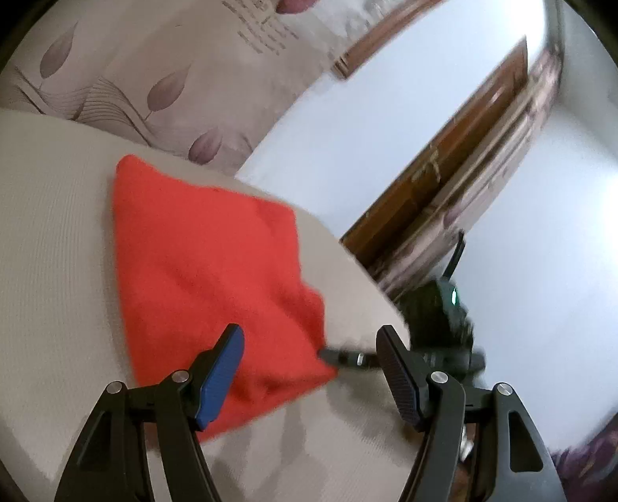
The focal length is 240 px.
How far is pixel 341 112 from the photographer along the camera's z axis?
0.506 metres

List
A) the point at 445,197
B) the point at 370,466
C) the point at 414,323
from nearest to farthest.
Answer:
the point at 370,466, the point at 414,323, the point at 445,197

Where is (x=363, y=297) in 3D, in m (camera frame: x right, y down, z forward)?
(0.114, 0.097, 0.495)

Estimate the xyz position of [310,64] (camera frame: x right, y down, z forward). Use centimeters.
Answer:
(0.4, -35.7, 36.4)

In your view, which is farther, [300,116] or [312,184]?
[312,184]

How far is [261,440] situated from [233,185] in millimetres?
427

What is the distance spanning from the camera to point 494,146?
87.5cm

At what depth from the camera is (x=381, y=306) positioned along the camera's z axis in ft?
1.765

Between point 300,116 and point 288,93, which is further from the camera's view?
point 300,116

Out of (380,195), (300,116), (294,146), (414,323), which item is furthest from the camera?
(380,195)

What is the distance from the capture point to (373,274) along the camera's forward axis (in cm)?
118.7

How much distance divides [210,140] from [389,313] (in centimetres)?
54.1

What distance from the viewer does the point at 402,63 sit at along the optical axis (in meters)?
0.453

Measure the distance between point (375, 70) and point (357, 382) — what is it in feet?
2.058

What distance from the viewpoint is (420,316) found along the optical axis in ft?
0.814

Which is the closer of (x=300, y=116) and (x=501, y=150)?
(x=300, y=116)

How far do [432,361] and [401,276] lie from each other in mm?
1082

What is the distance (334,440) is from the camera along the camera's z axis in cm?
16.0

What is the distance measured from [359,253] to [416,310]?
88.7 cm

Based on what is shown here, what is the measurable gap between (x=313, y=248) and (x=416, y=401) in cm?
44.4

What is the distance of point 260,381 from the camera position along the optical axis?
150 millimetres

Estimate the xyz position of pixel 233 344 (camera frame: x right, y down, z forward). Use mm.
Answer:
(-34, 42, 99)

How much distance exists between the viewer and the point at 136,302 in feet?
0.397
